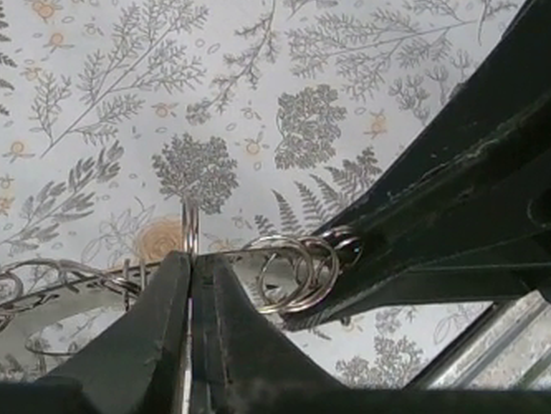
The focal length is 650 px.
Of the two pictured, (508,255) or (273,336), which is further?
(508,255)

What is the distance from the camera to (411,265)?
0.566 ft

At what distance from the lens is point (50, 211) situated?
43.8cm

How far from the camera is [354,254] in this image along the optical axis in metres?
0.18

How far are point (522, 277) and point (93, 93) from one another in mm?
345

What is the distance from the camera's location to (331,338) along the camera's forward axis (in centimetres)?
45.9

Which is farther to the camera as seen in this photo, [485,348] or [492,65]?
[485,348]

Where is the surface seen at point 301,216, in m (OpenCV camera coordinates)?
(0.018, 0.006, 0.472)

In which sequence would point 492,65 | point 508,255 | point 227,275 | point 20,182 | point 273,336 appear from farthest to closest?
point 20,182 → point 508,255 → point 492,65 → point 227,275 → point 273,336

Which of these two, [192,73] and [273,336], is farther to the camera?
[192,73]

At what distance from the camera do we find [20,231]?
431 millimetres

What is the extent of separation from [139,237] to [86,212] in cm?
4.1

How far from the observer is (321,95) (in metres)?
0.49

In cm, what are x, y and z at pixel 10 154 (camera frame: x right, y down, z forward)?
(-18.8, -3.7, 44.0)

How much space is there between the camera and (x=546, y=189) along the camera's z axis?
153mm

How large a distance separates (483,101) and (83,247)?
1.104 feet

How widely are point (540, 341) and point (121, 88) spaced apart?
1.167 feet

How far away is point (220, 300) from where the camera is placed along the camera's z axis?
0.364ft

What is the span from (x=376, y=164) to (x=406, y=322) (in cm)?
11.6

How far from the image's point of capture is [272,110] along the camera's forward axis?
483mm

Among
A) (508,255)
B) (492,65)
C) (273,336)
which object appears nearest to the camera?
(273,336)

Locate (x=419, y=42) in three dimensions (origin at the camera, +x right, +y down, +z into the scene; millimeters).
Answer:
(112, -130, 517)
